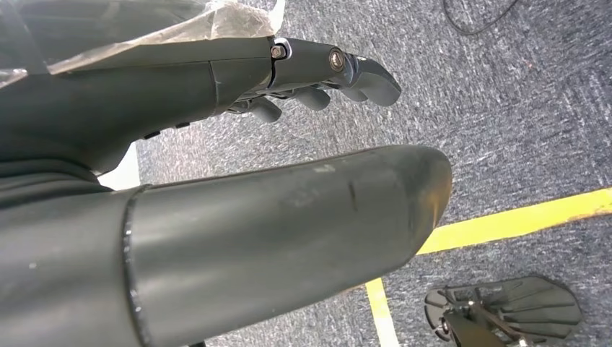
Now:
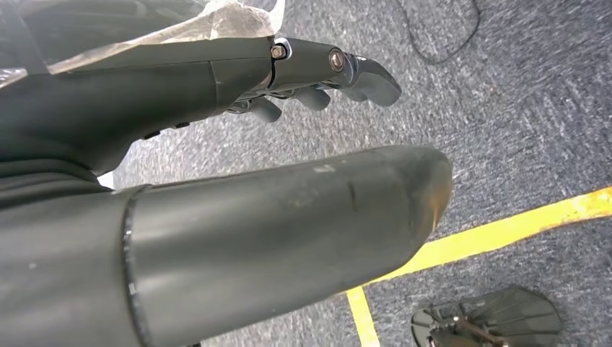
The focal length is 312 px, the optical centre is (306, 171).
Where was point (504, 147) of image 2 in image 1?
[539, 129]
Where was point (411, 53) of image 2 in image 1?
[443, 22]
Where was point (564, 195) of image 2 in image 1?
[601, 184]
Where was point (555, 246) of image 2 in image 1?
[584, 237]
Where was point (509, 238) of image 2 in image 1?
[534, 225]
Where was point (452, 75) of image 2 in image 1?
[487, 48]
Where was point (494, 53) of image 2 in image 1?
[538, 23]
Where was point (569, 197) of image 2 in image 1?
[606, 187]
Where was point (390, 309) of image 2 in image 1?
[403, 287]
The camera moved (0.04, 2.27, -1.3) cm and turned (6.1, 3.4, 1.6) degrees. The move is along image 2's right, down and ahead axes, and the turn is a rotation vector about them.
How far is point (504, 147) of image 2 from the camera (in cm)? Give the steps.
Match in image 1: (539, 129)
Lens distortion: small
With the camera's turn undone = (539, 129) rotated by (-6.1, -3.4, -1.6) degrees = (509, 158)
Parallax in y = 158 - 147 = 11 px
Pixels from centre = 158 - 171 = -13 px
Depth = (focal length * move down - pixels from centre * move ahead) / parallax = (312 * 2.27 - (-13) * (-1.3)) / 11 = (708.24 - 16.9) / 11 = 691.34 / 11 = 62.8 cm
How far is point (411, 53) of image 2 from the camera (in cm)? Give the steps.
Match in image 1: (443, 22)
Lens distortion: small
With the camera's turn undone = (443, 22) rotated by (-6.1, -3.4, -1.6) degrees = (413, 61)
Parallax in y = 61 - 53 = 8 px, too small to triangulate
Estimated depth ≈ 77.3 cm
